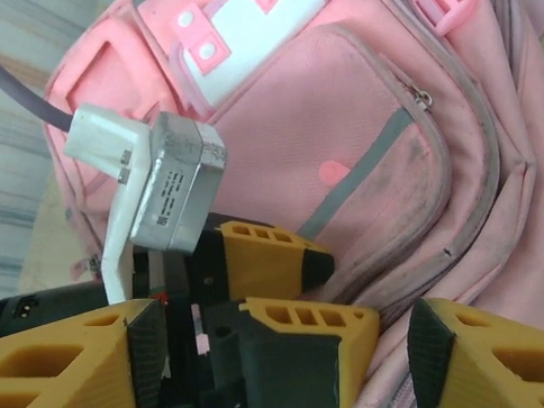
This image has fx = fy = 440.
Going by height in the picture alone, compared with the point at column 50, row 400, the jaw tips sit higher.
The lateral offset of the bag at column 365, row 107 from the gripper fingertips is 3.9 cm to the right.
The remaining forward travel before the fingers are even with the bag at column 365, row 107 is 14.2 cm.
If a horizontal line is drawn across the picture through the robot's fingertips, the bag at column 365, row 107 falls above it.
